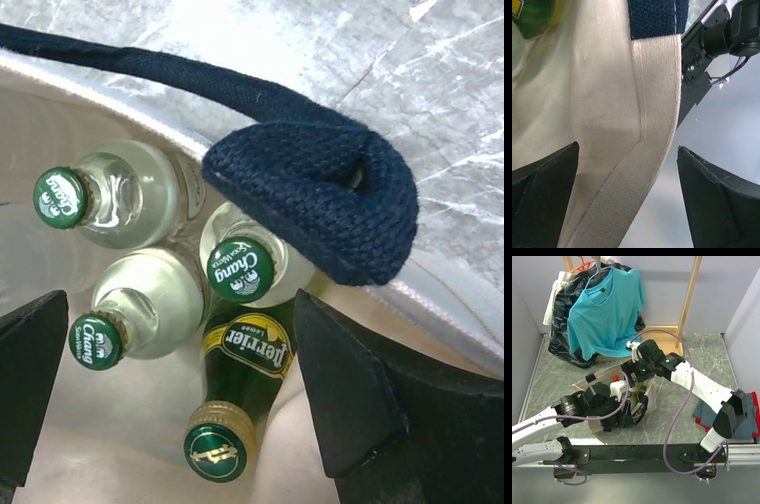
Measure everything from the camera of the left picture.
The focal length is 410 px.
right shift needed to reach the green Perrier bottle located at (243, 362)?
Yes
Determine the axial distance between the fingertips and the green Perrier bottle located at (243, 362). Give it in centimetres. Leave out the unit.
0.6
